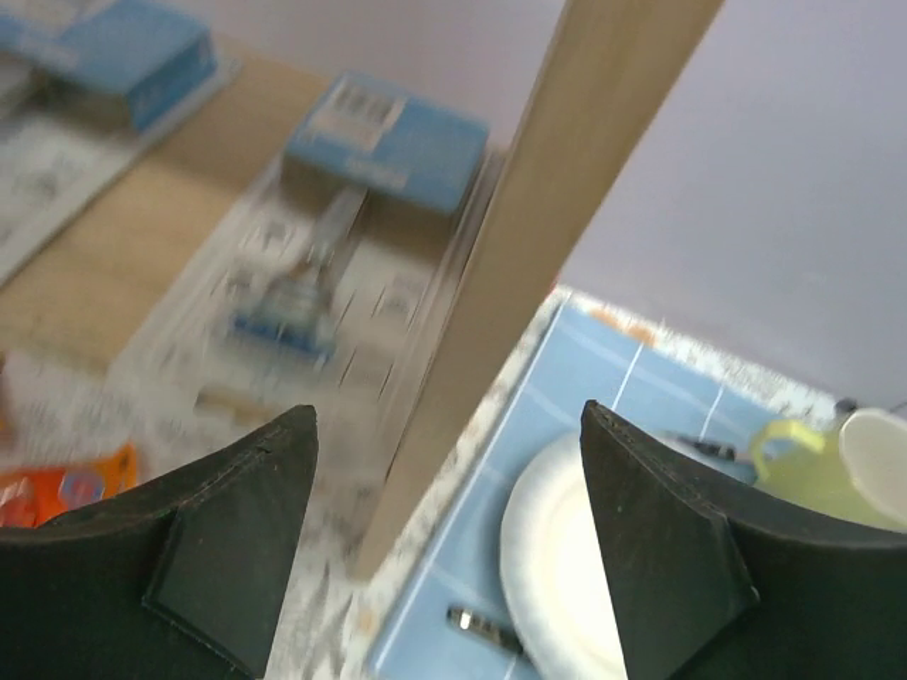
Suppose two grippers wait at opposite side edges of the image. Which one, left or right, has the shorter reach to the orange snack packet at (38, 495)?
Left
Is the orange snack packet at (38, 495)'s pixel x-coordinate less than half the image width?
Yes
